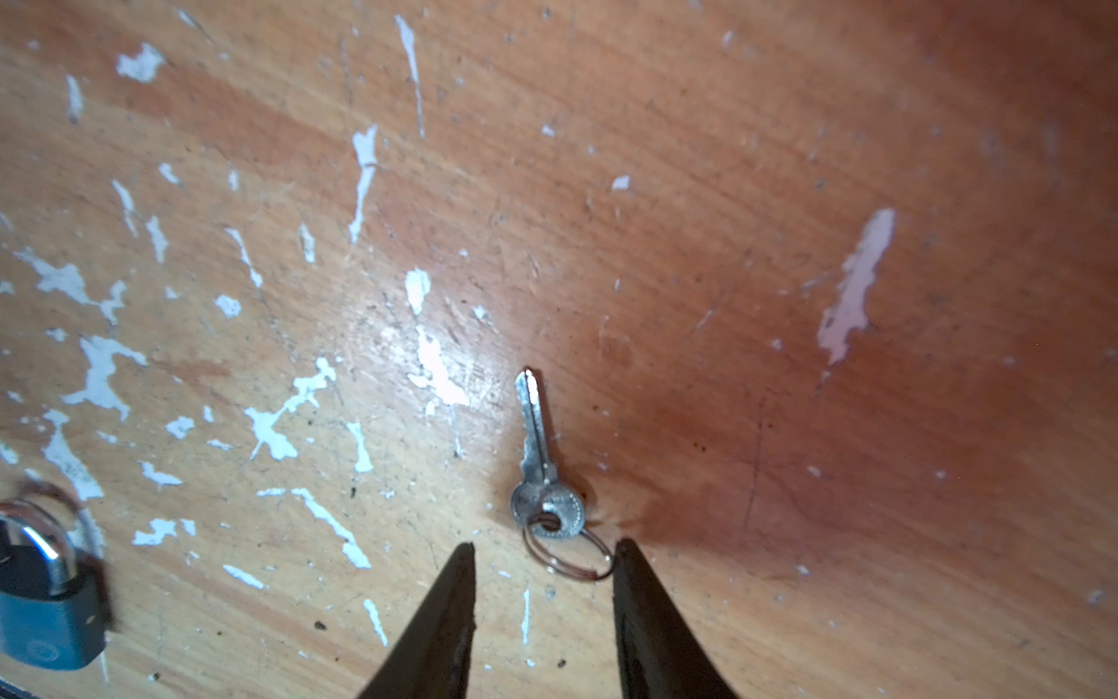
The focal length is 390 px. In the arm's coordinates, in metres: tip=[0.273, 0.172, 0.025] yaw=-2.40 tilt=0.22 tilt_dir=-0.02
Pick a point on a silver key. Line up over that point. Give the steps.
Silver key: pixel (541, 493)
Where the gripper would land: (547, 529)
Error right in the picture ≈ -0.001 m
Error up in the picture ≈ 0.011 m
Picture right, in the arm's axes = (cos(yaw), sin(yaw)) = (cos(-2.40), sin(-2.40)) = (-0.737, -0.675)
Picture up, in the arm's axes = (-sin(yaw), cos(yaw)) = (0.675, -0.737)
Move = error right × picture right + error up × picture up = -0.001 × (-0.737, -0.675) + 0.011 × (0.675, -0.737) = (0.008, -0.007) m
New position = tip + move = (0.273, 0.172) + (0.008, -0.007) = (0.281, 0.165) m
Length of the move = √(0.008² + (-0.007)²) = 0.011 m
Lined up before moving (within 0.02 m)? 0.011 < 0.02, so yes
